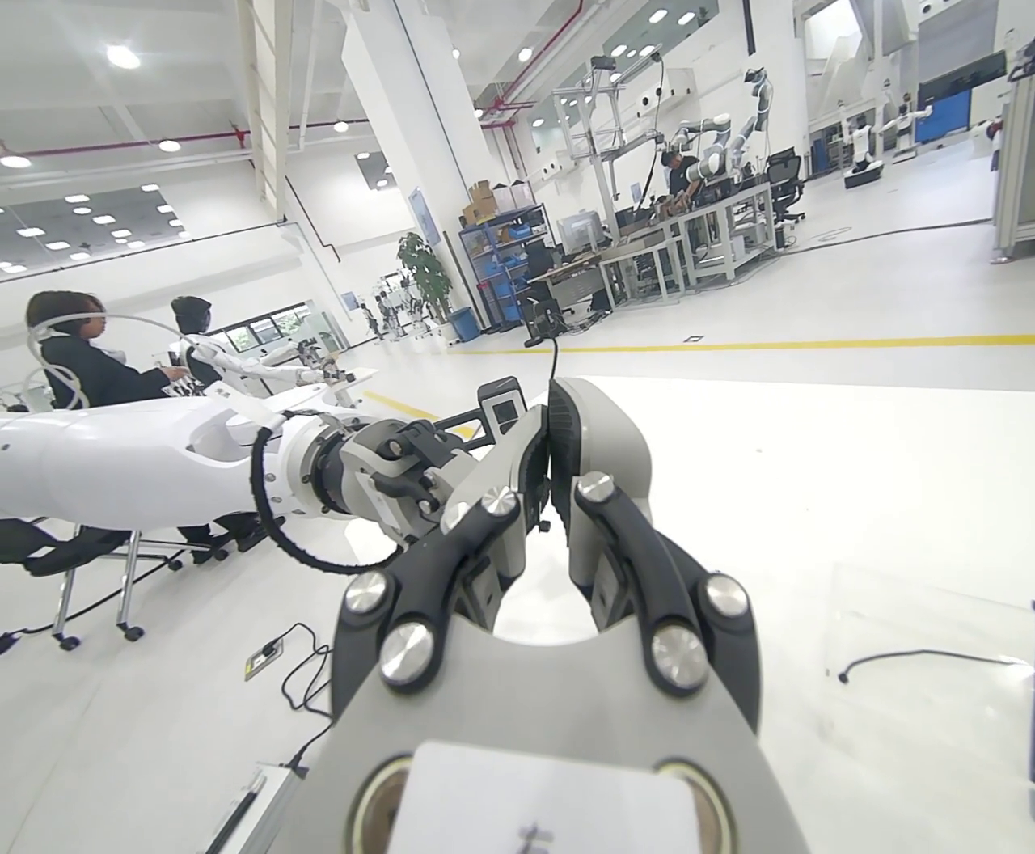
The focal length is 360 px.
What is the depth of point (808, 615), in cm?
27.0
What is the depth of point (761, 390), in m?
0.547
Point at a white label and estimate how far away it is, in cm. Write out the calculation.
Pixel: (465, 799)
Endpoints: (403, 797), (692, 797)
Span in pixels = 692 - 403 = 289 px
True span ≈ 3.5 cm
Depth = focal length · true span / span in pixels = 360 · 3.5 / 289 = 4.4 cm
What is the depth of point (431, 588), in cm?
6.8
